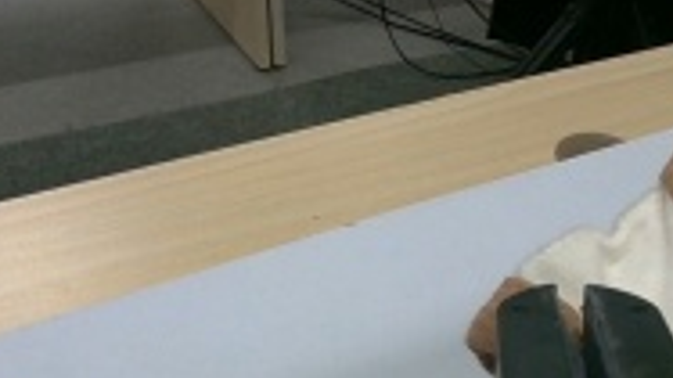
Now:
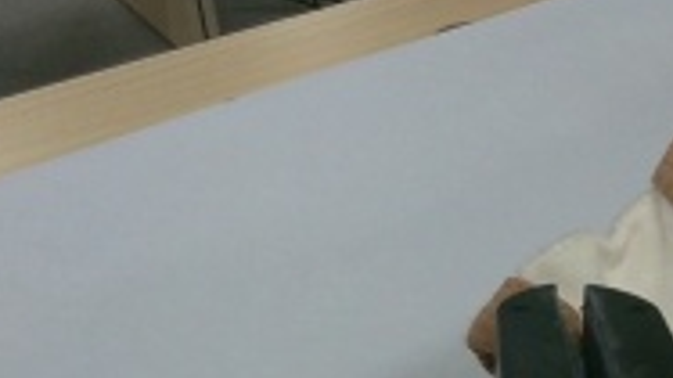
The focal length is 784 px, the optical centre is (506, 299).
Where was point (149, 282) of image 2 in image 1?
out of view
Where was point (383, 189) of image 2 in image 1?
hidden
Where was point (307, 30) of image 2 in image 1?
[420, 125]
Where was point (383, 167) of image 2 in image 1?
hidden
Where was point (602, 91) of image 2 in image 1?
out of view
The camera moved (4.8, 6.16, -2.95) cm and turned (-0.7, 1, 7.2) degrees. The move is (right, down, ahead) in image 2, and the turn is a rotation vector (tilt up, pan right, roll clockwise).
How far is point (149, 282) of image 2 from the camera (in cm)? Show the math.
Match in image 1: out of view, so can't triangulate
Depth ≈ 25.9 cm
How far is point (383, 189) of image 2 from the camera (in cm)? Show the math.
Match in image 1: hidden, so can't triangulate
Depth ≈ 30.2 cm
